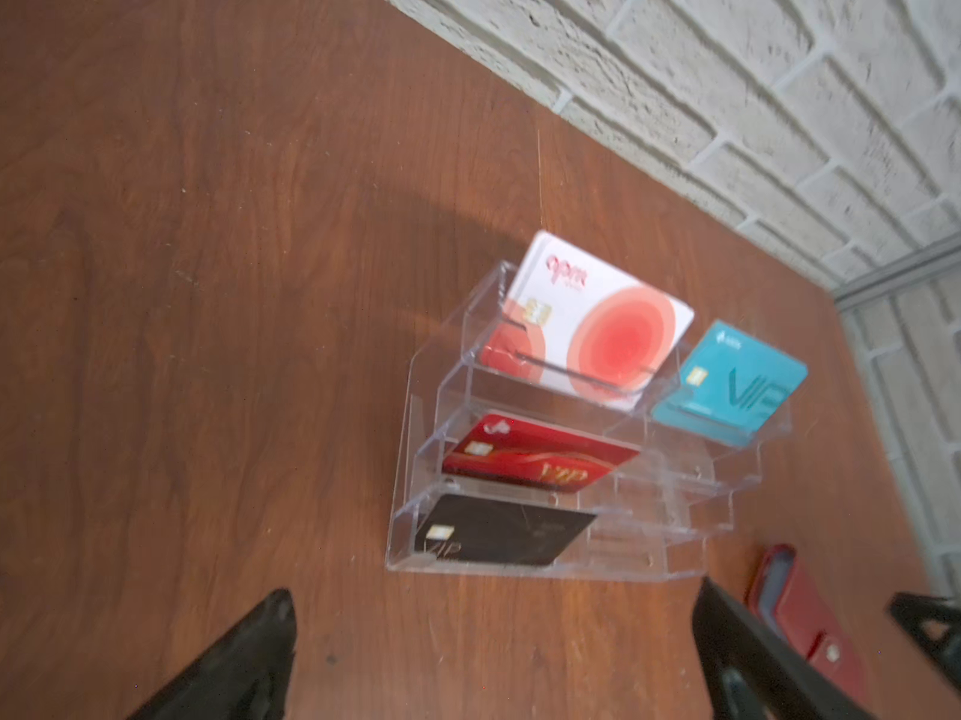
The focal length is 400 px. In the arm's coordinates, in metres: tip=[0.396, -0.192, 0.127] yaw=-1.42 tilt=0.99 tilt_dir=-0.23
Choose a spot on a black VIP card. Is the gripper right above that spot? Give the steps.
Black VIP card: at (472, 528)
Spot straight below the gripper: (367, 592)
Offset right in the image ≈ 0.036 m
Offset up in the image ≈ 0.024 m
Image right, in the arm's axes = (cos(yaw), sin(yaw)) = (cos(-1.42), sin(-1.42)) = (0.150, -0.989)
Image up, in the arm's axes = (-sin(yaw), cos(yaw)) = (0.989, 0.150)
Move = offset right · image right + offset up · image up = 0.036 · (0.150, -0.989) + 0.024 · (0.989, 0.150) = (0.029, -0.032) m
New position = tip + move = (0.396, -0.192) + (0.029, -0.032) = (0.425, -0.224) m
Distance to move = √(0.029² + (-0.032)²) = 0.043 m
Lined up (within 0.02 m)? 0.043 ≥ 0.02, so no
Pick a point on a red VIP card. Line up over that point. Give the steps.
Red VIP card: at (521, 451)
Spot straight below the gripper: (367, 592)
Offset right in the image ≈ 0.048 m
Offset up in the image ≈ 0.053 m
Image right, in the arm's axes = (cos(yaw), sin(yaw)) = (cos(-1.42), sin(-1.42)) = (0.150, -0.989)
Image up, in the arm's axes = (-sin(yaw), cos(yaw)) = (0.989, 0.150)
Move = offset right · image right + offset up · image up = 0.048 · (0.150, -0.989) + 0.053 · (0.989, 0.150) = (0.060, -0.040) m
New position = tip + move = (0.396, -0.192) + (0.060, -0.040) = (0.456, -0.232) m
Distance to move = √(0.060² + (-0.040)²) = 0.072 m
Already lined up (within 0.02 m)? 0.072 ≥ 0.02, so no
